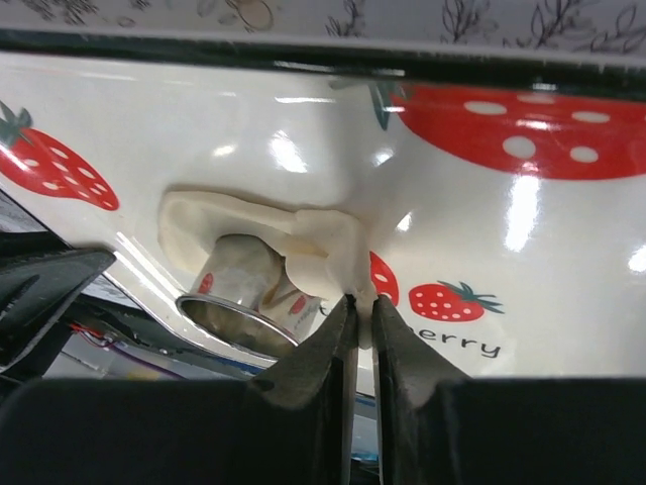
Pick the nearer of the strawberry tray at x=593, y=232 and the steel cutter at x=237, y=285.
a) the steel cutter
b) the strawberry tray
b
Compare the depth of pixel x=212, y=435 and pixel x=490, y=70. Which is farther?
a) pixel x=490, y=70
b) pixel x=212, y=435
a
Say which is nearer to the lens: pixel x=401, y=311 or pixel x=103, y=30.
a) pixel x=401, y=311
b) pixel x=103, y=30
b
